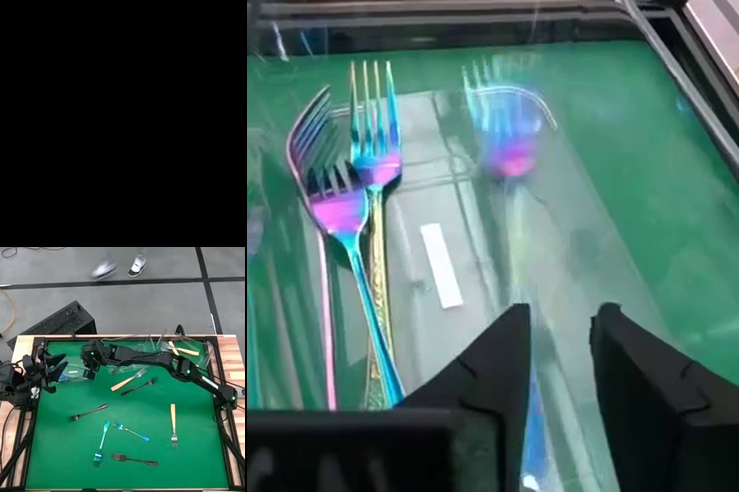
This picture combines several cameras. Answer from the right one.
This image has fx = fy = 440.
Tell me which way, left or right, the TCP should go for the blurred iridescent fork near column 511, row 137.

left

I need to line up with the white sticker near column 439, row 264. How far sideways? I need it in meters. Digits only. Use signs: + is right.

-0.048

remaining TCP advance to the white sticker near column 439, row 264? I need it in meters. Digits only.

0.094

Measured only along the gripper's pointing direction, how far away from the fingertips is the blurred iridescent fork near column 511, row 137? I need it in meters. Digits only.

0.162

wrist view, fingers at the blurred iridescent fork near column 511, row 137, up or down?

up

